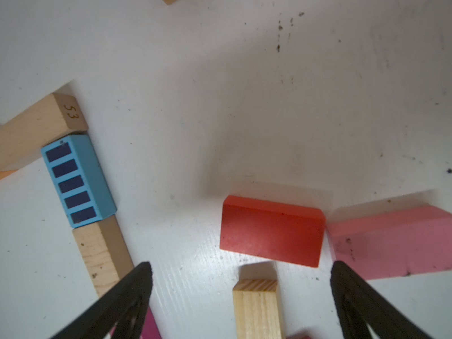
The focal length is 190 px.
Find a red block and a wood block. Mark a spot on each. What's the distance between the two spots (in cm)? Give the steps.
Red block: pixel (272, 232), depth ≈ 11.7 cm
Wood block: pixel (256, 289), depth ≈ 13.0 cm
Gap in the image plane ≈ 4.2 cm
Depth gap = 13.0 - 11.7 = 1.3 cm
Straight-line distance = √(gap in the image plane² + depth gap²) = √(4.2² + 1.3²) = 4.4 cm
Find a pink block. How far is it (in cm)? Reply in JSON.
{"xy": [395, 244], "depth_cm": 10.5}
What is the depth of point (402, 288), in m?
0.128
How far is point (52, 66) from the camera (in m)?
0.144
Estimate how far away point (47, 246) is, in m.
0.165
